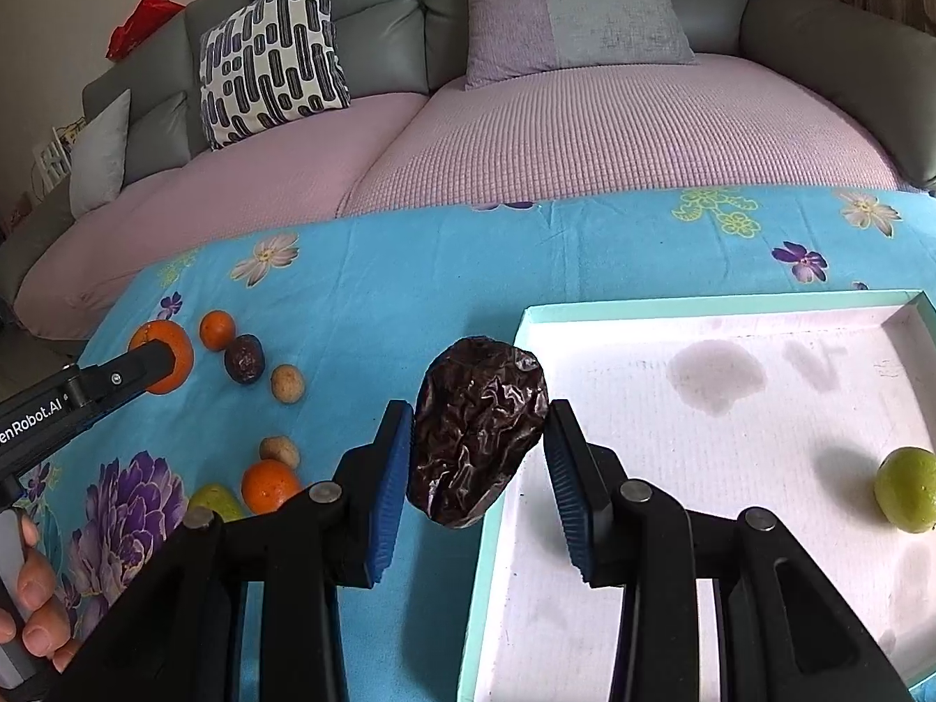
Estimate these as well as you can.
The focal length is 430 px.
<question>A box must be placed so both the green oval fruit @ x=215, y=497 and the wrinkled dark-brown dried fruit @ x=482, y=396 are to its left in the image. Which one should it sit just beside, the green oval fruit @ x=215, y=497 or the wrinkled dark-brown dried fruit @ x=482, y=396? Answer in JSON.</question>
<answer>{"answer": "the wrinkled dark-brown dried fruit"}</answer>
<question>Rotate the picture so its right edge becomes the top. Is the green oval fruit @ x=215, y=497 now above or below the wrinkled dark-brown dried fruit @ x=482, y=396? Answer in JSON.</question>
<answer>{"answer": "below"}</answer>
<question>After a quarter turn to the left, which edge would the tray @ x=776, y=402 be closer to, the top or bottom? Answer in JSON.</question>
<answer>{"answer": "top"}</answer>
<question>Going by the picture, should the tray @ x=776, y=402 be shifted left or right to make it less off-centre? Answer in JSON.</question>
<answer>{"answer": "left"}</answer>
